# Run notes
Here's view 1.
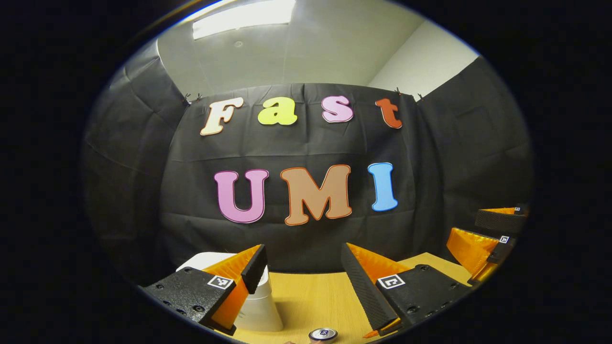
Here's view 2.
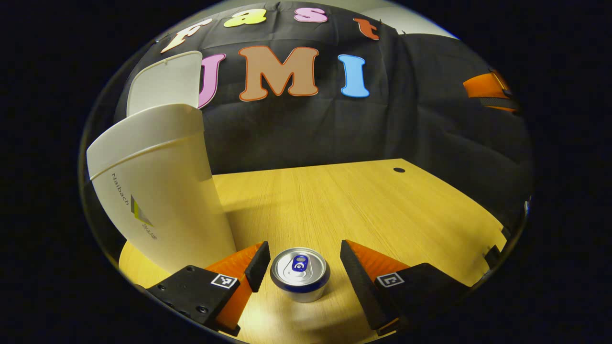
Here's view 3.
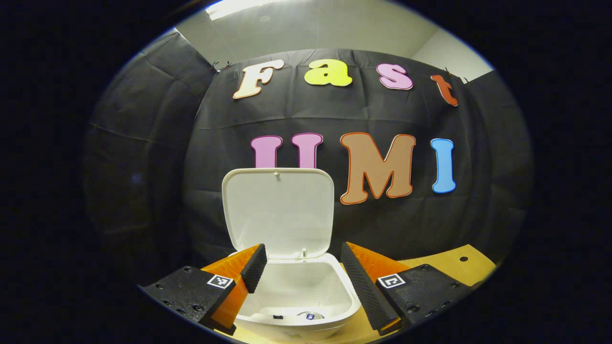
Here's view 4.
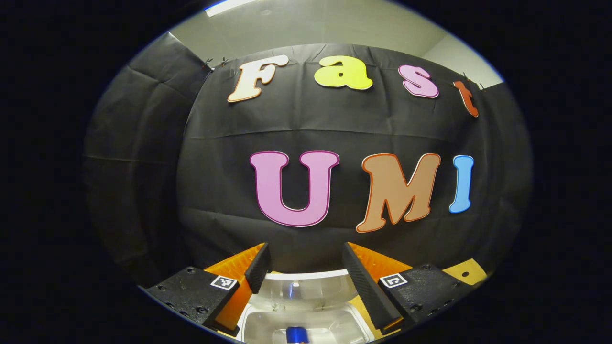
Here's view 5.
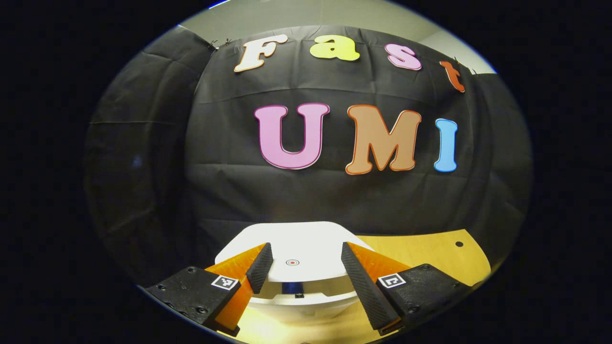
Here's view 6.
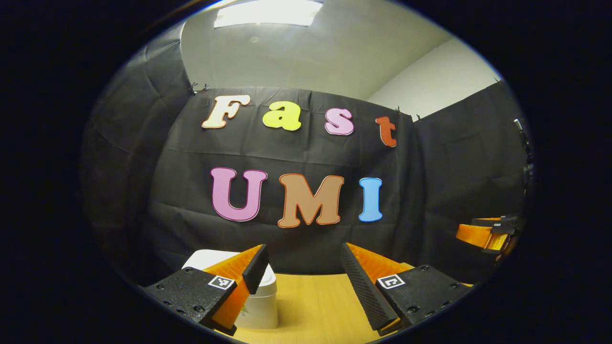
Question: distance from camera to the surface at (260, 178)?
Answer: 677mm

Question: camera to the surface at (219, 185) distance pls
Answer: 644mm

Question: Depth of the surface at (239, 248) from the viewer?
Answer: 616mm

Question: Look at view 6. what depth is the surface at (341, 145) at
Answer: 782mm

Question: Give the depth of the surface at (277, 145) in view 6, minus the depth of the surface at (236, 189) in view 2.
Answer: 257mm

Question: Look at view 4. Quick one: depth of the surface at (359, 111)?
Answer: 432mm

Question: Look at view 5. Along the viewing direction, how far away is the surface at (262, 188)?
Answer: 640mm

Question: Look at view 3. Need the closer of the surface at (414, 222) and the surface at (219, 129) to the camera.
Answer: the surface at (414, 222)

